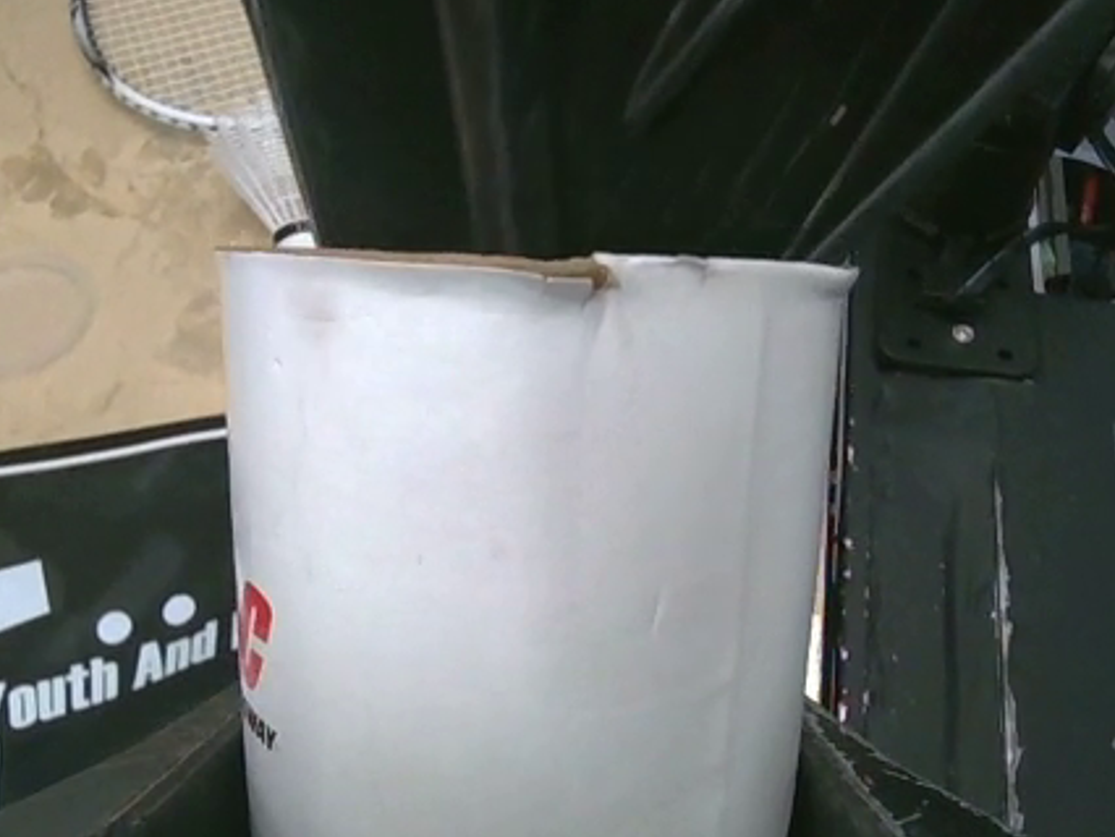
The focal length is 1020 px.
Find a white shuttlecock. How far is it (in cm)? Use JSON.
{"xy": [247, 142], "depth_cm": 48.8}
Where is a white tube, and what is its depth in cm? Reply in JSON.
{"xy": [527, 482], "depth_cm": 8.0}
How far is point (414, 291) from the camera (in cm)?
7.7
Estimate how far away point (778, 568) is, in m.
0.093
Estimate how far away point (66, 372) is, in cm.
44.5
